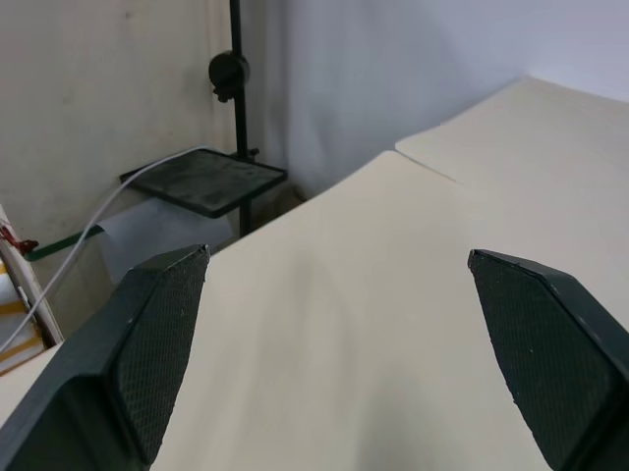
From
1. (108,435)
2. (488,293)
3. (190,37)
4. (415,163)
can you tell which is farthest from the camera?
(190,37)

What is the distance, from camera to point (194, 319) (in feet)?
0.302

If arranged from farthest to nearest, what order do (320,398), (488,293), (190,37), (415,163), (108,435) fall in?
(190,37) → (415,163) → (320,398) → (488,293) → (108,435)

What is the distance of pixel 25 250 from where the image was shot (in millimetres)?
651

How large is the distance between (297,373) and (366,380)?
0.030m

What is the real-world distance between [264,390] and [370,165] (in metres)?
0.251

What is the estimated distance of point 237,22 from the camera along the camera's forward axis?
0.830 m

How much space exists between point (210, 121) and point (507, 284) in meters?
0.846

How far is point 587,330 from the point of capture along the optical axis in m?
0.063

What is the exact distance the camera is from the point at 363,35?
0.820 m

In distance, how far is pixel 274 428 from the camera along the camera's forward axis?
150 mm

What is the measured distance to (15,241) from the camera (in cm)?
64.2

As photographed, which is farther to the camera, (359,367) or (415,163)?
(415,163)

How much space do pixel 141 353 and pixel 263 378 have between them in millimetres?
112

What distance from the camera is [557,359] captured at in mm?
67

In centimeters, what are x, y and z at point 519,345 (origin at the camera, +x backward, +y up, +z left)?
(-7.9, -2.3, -4.2)

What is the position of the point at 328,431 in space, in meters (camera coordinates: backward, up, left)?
(-0.151, -0.076, -0.006)

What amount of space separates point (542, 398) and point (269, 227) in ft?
0.685

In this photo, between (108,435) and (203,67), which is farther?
(203,67)

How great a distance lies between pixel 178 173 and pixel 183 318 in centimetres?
78.9

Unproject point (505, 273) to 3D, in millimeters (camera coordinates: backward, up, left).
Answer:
(-86, -8, -43)

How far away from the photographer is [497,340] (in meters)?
0.089

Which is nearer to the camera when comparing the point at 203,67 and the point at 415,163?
the point at 415,163
